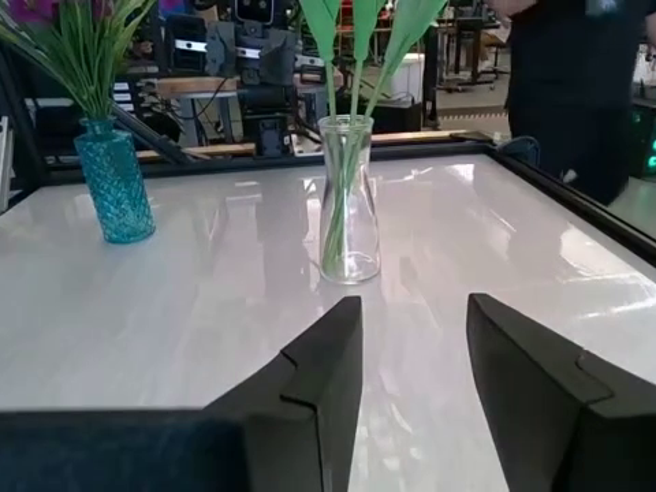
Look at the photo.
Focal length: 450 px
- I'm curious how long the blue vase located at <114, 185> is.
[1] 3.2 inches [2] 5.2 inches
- 2
